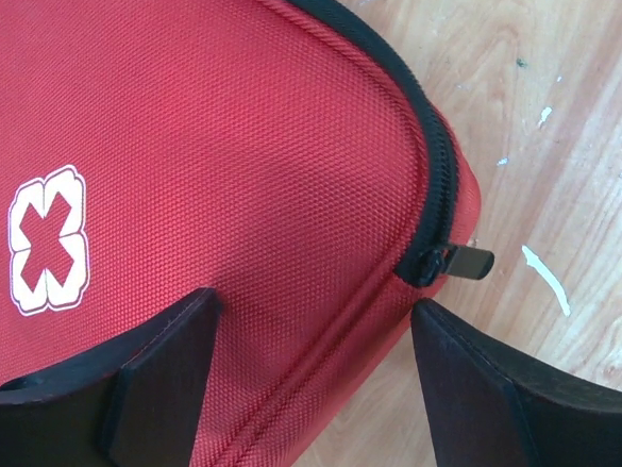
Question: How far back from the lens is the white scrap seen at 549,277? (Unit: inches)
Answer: Maybe 7.7 in.

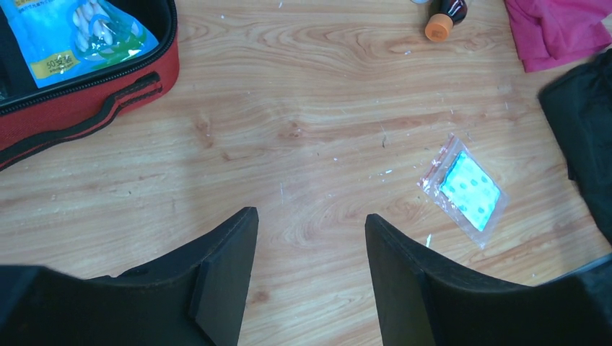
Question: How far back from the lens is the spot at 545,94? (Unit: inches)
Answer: Maybe 18.2 in.

